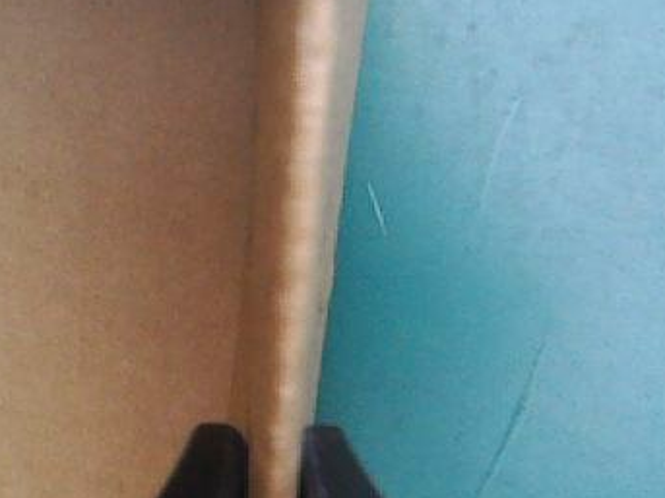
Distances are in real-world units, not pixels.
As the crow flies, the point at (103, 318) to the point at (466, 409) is 8 centimeters.
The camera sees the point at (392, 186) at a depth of 21 centimeters.
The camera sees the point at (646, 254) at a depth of 21 centimeters.
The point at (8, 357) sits 20 centimeters from the camera.
